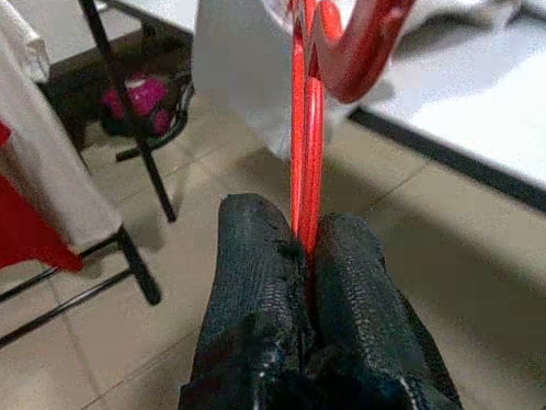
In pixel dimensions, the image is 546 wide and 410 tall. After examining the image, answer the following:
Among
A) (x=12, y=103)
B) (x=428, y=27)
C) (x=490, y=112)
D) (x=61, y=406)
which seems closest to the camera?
(x=490, y=112)

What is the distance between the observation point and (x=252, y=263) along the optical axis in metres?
0.067

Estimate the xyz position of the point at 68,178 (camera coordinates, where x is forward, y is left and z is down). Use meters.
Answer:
(0.866, 0.407, -0.053)

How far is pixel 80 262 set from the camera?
41.44 inches

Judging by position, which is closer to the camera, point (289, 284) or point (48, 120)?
point (289, 284)

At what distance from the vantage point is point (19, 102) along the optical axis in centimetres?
72.4

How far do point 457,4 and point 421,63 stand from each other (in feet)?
0.136

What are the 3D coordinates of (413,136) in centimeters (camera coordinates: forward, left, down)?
(25.7, -8.2, -4.0)

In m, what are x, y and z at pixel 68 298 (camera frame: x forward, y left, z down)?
(1.107, 0.516, 0.236)

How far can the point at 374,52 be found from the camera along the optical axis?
0.059 meters

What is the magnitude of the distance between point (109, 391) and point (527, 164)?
3.001ft

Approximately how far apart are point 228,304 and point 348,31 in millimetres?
42

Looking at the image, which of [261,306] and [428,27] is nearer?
[261,306]

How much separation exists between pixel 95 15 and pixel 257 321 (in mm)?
908

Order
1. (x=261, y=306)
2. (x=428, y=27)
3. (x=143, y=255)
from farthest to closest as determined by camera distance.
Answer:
(x=143, y=255) > (x=428, y=27) > (x=261, y=306)

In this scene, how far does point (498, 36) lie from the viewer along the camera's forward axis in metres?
0.311

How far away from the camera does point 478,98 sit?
0.873 ft

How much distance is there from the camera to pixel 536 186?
0.211 meters

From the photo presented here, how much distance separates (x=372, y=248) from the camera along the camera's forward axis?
0.082m

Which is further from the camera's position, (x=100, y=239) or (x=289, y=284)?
(x=100, y=239)

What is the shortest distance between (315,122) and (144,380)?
933mm

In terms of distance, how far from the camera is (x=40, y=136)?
0.780 meters

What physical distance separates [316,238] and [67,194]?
0.909 meters
